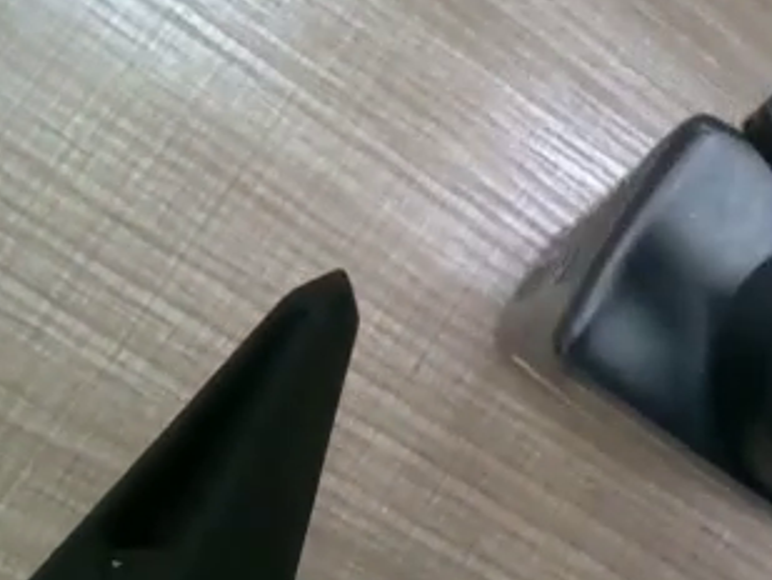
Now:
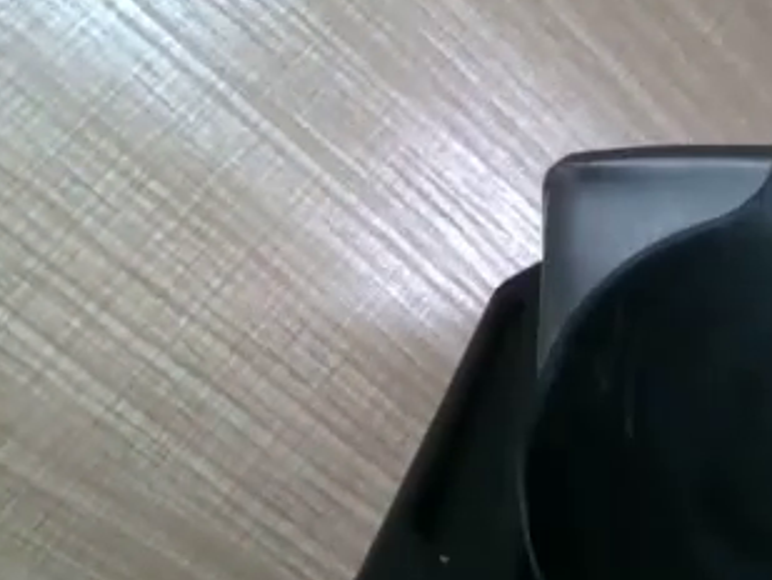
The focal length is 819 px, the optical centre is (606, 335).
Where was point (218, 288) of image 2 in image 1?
[204, 224]
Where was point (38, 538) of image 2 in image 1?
[62, 495]
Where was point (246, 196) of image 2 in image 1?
[219, 123]
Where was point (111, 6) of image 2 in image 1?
out of view
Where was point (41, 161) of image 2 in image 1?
[8, 111]
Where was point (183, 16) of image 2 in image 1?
out of view
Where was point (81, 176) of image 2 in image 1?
[49, 122]
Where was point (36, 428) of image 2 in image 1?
[43, 385]
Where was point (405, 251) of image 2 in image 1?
[394, 162]
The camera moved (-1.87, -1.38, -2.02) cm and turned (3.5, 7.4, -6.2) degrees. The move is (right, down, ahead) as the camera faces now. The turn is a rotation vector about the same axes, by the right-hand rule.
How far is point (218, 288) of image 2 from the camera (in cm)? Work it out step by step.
Same point in image 1: (204, 224)
Lens distortion: small
Without the rotation = (204, 224) rotated by (-3.5, -7.4, 6.2) degrees = (80, 217)
Disparity in x = 80 - 218 = -138 px
Pixels from centre = 80 - 606 = -526 px
Depth = (focal length * move right - pixels from centre * move ahead) / disparity = (819 * (-1.87) - (-526) * (-2.02)) / (-138) = (-1531.53 - 1062.52) / (-138) = -2594.05 / (-138) = 18.8 cm
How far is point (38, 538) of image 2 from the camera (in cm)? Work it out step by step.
Same point in image 1: (62, 495)
Lens distortion: small
Without the rotation = (62, 495) rotated by (-3.5, -7.4, 6.2) degrees = (-134, 494)
Disparity in x = -134 - 38 = -172 px
Pixels from centre = -134 - 606 = -740 px
Depth = (focal length * move right - pixels from centre * move ahead) / disparity = (819 * (-1.87) - (-740) * (-2.02)) / (-172) = (-1531.53 - 1494.8) / (-172) = -3026.33 / (-172) = 17.6 cm
